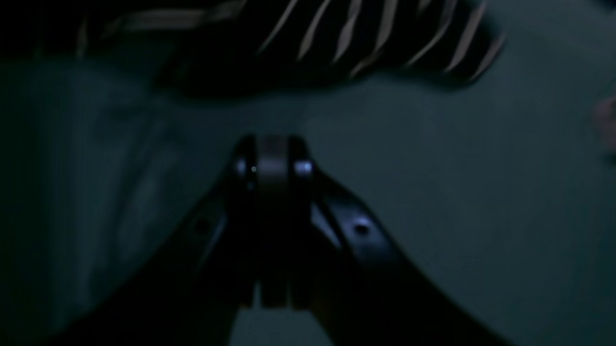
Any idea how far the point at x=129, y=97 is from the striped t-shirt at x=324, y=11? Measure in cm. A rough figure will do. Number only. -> 16
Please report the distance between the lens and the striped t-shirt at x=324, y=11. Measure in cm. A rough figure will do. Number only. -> 31
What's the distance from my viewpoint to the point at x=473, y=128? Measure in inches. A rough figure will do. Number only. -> 13
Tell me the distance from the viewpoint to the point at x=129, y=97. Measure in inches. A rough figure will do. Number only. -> 10
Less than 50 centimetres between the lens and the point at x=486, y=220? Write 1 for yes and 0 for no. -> 1
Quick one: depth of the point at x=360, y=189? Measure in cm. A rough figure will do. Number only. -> 29
